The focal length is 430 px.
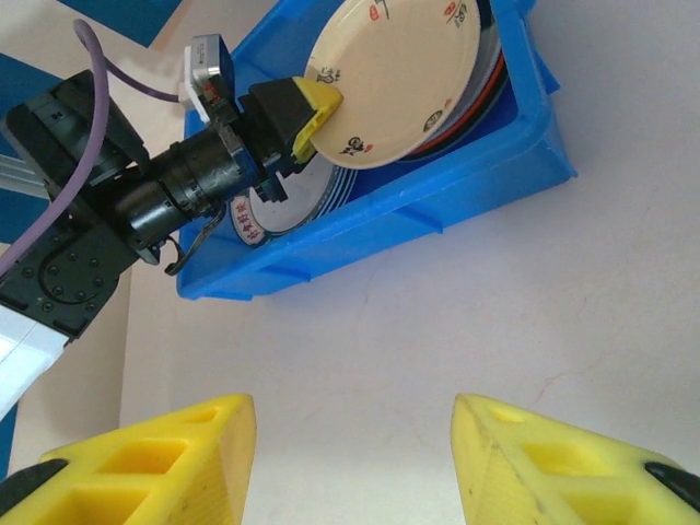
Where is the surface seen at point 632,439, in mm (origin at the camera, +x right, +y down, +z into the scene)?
(154, 96, 230)

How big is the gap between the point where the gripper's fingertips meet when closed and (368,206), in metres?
0.184

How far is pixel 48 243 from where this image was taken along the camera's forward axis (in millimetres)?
266

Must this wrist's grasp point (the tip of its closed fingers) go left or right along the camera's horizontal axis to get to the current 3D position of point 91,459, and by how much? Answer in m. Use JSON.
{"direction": "left", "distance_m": 0.040}

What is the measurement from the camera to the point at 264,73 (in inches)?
17.69

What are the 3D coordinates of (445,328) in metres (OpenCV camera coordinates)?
(0.073, 0.049, 0.320)

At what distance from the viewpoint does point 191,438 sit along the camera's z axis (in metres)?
0.071

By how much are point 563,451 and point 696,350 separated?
0.206 m

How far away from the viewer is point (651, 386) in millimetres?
229

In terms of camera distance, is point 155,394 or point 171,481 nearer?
point 171,481

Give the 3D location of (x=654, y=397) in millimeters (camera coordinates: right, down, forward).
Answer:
(163, 72, 227)

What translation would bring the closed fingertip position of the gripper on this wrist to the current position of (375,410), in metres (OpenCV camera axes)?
(0.021, 0.088, 0.256)

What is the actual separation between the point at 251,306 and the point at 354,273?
16.4 centimetres

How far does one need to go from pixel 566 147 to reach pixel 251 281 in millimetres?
282

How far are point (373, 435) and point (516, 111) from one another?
271 mm

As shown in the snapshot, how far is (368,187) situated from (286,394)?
218mm

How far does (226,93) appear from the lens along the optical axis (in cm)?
30.9

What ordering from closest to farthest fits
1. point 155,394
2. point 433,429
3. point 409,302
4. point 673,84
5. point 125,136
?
point 673,84
point 125,136
point 433,429
point 409,302
point 155,394

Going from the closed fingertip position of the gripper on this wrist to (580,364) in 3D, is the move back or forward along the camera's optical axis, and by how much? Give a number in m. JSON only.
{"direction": "forward", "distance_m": 0.160}

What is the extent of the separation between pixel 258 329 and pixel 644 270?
1.202 feet

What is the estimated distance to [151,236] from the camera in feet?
1.009

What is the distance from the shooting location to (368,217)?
10.69 inches

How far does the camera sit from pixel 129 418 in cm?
67.5

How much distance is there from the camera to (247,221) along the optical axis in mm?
462

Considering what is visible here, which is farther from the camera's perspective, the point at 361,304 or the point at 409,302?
the point at 361,304

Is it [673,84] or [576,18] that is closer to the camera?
[673,84]

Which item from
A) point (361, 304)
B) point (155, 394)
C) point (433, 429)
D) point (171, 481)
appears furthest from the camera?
point (155, 394)
